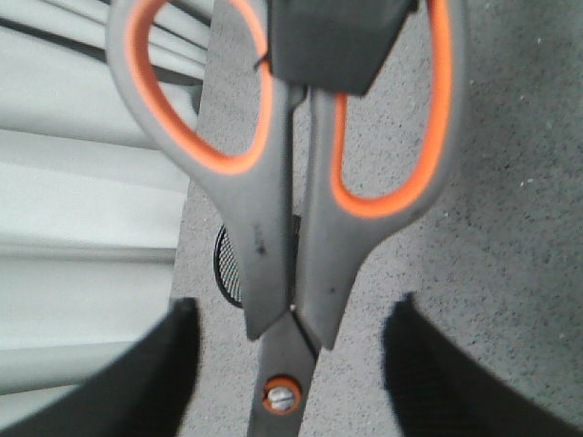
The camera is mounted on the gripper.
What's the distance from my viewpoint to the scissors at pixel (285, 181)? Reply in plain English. The depth is 9.3 cm.
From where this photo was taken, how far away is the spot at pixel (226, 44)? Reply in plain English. The camera is 60.9 cm from the spot at pixel (226, 44).
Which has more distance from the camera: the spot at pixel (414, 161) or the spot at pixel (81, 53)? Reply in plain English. The spot at pixel (81, 53) is deeper.
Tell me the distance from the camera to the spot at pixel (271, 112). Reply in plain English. 8.9 cm.
